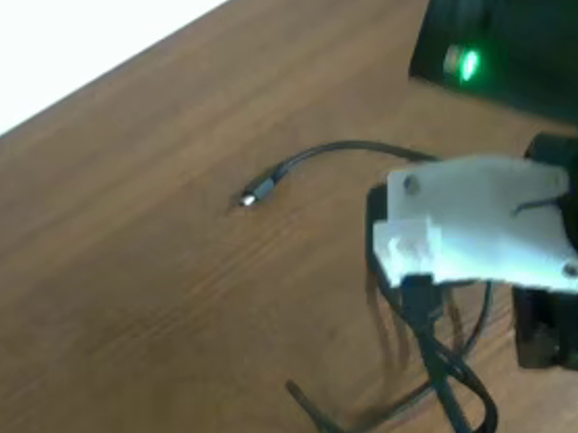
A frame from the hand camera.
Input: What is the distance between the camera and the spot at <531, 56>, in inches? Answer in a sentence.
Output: From where the picture was taken, the spot at <531, 56> is about 7 in away.
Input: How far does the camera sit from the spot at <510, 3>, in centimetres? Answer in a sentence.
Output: The spot at <510, 3> has a depth from the camera of 17 cm.
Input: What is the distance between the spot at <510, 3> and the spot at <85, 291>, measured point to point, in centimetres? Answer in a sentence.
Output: The real-world distance between the spot at <510, 3> and the spot at <85, 291> is approximately 44 cm.
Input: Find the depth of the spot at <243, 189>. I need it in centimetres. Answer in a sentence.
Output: In camera coordinates, the spot at <243, 189> has a depth of 57 cm.
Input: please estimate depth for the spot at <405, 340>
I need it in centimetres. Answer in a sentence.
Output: The depth of the spot at <405, 340> is 50 cm.
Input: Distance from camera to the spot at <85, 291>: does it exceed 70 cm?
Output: No.
